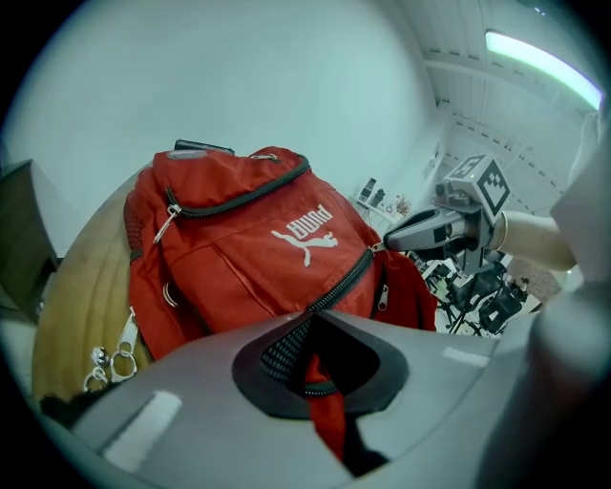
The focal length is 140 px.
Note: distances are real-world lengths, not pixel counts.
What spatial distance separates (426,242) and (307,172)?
7.32 inches

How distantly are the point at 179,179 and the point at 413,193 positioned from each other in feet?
9.159

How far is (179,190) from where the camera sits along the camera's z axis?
0.112 m

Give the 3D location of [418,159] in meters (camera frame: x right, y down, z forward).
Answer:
(1.708, -1.277, 1.696)

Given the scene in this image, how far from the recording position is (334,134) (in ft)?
3.026

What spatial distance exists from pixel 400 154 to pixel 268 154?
7.005 ft

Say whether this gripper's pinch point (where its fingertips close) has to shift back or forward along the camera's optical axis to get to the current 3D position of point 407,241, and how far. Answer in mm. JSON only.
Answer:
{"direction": "forward", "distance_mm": 52}

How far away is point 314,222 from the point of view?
0.510ft

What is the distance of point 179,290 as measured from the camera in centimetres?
8.4

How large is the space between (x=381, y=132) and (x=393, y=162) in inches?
23.64

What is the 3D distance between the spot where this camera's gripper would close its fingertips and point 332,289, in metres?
0.027

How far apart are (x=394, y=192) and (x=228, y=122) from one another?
2.335 metres

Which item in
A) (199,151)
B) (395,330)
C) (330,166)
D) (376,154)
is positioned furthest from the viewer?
(376,154)

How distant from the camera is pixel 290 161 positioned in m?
0.197

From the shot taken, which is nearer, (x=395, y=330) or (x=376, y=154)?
(x=395, y=330)

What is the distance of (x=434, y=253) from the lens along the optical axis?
0.165 m

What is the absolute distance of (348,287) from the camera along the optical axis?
139 millimetres

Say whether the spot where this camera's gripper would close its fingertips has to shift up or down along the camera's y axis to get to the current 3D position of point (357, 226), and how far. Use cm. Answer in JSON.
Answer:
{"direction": "up", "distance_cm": 7.6}

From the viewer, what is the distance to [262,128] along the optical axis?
667mm

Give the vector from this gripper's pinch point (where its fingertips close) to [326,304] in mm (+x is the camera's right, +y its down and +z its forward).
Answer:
(10, 2, 13)

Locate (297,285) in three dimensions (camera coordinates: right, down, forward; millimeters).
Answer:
(-8, 37, 123)

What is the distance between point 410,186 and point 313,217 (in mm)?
2482

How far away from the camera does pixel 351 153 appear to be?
1.131 metres

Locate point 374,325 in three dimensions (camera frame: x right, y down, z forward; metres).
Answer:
(0.042, 0.051, 0.078)

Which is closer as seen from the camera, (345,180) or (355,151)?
(355,151)

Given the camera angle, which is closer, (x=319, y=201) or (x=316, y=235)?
(x=316, y=235)

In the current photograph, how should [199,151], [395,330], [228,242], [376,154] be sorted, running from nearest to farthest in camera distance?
[395,330] < [228,242] < [199,151] < [376,154]
